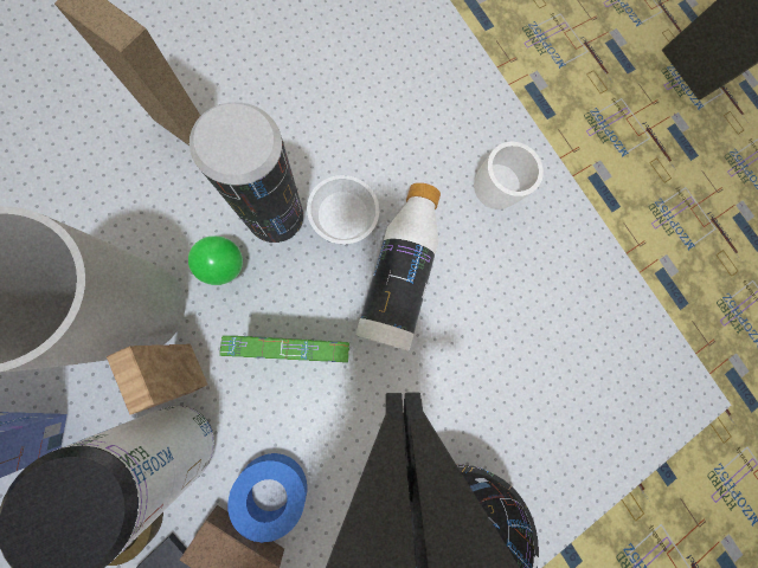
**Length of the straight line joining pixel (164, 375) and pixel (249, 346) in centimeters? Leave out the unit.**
6

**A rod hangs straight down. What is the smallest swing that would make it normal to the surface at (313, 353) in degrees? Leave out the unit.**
1

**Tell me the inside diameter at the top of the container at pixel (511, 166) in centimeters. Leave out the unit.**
5

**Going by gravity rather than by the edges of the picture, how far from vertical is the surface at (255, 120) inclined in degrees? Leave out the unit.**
89

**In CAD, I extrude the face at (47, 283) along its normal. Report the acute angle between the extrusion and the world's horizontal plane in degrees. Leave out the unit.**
2

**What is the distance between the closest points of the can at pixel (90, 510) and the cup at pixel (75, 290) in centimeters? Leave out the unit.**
5

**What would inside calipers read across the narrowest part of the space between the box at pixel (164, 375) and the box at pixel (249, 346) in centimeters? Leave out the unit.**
4

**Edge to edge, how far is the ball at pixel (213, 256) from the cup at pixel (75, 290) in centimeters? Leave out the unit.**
2

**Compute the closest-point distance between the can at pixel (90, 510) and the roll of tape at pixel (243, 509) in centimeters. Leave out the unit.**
3

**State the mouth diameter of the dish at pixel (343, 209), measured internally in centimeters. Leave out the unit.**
6

